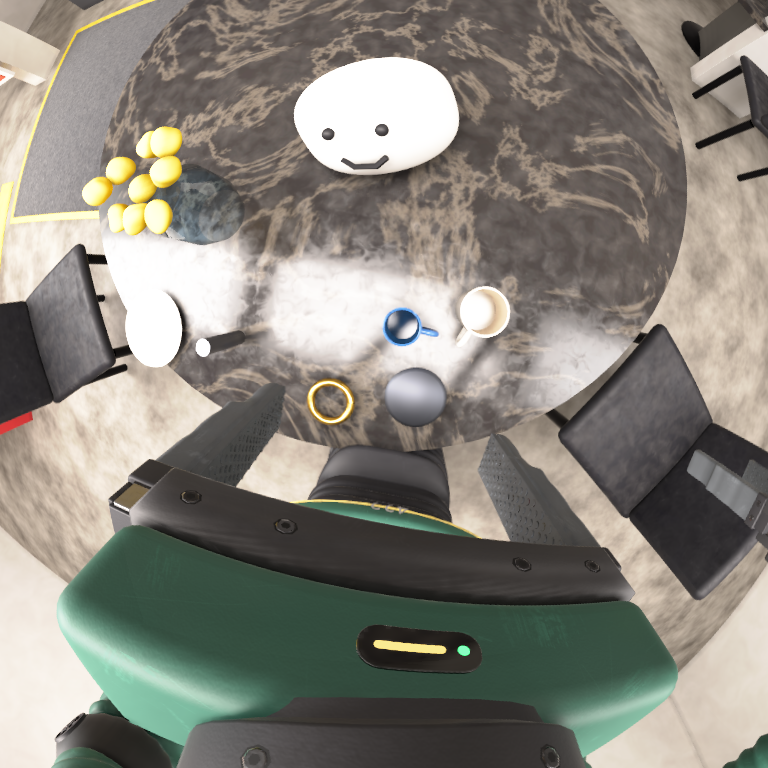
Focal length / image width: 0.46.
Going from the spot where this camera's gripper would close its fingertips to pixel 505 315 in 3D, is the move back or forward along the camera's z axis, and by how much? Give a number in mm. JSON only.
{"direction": "forward", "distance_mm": 423}

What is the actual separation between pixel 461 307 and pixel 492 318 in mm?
112

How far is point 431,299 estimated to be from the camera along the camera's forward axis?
0.68 metres

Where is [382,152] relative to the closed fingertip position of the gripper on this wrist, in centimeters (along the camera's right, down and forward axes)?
(-0.3, -40.8, 31.7)

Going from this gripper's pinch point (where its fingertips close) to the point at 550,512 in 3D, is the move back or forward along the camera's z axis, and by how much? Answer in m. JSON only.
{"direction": "back", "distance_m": 0.072}

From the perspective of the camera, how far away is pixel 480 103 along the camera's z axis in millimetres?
565

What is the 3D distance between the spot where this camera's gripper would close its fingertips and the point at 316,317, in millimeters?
561

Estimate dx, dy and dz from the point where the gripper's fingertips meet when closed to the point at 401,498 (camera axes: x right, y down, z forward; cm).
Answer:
(3.5, 20.7, 50.9)

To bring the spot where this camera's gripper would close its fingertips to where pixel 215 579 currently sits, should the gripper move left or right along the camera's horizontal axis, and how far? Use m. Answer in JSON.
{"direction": "left", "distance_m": 0.027}

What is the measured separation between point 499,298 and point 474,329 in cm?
9.0

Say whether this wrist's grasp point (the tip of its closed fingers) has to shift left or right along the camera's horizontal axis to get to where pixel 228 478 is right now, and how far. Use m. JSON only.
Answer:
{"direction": "left", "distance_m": 0.054}

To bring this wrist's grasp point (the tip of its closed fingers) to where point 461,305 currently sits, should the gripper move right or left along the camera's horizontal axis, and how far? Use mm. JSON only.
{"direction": "right", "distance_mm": 134}

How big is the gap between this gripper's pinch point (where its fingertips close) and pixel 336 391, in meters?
0.56

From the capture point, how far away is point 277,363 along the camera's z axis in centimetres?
73.2

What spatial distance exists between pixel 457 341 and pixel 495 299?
0.11m

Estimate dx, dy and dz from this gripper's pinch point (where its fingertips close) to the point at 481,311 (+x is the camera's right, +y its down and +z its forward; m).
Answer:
(0.192, -0.168, 0.488)

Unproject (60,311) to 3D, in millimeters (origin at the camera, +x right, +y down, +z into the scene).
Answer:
(-1283, -288, 970)

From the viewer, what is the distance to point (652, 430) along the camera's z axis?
0.93 meters

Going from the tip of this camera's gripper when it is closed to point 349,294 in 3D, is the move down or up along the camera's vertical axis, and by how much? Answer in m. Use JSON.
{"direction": "up", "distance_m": 0.203}

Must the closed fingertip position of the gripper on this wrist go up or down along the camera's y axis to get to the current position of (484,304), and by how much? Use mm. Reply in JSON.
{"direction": "up", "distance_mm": 182}
